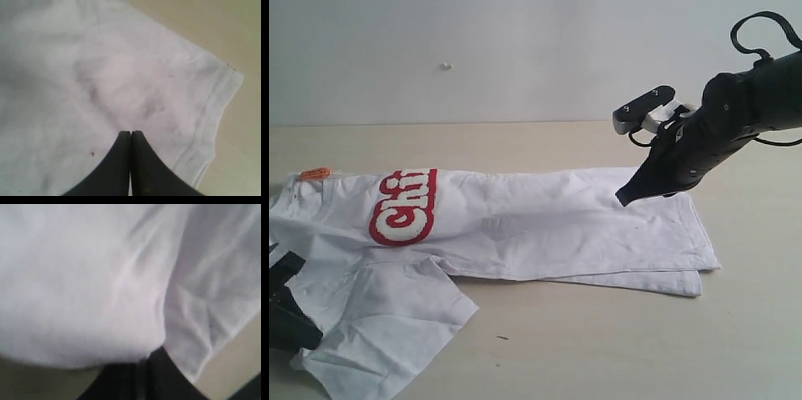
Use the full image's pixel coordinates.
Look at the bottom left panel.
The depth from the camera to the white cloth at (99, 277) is 10.1 centimetres.
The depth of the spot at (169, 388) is 7.9 centimetres.
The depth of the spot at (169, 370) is 8.9 centimetres.
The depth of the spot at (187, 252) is 13.1 centimetres.
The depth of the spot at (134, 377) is 9.3 centimetres.
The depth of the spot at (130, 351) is 10.4 centimetres.
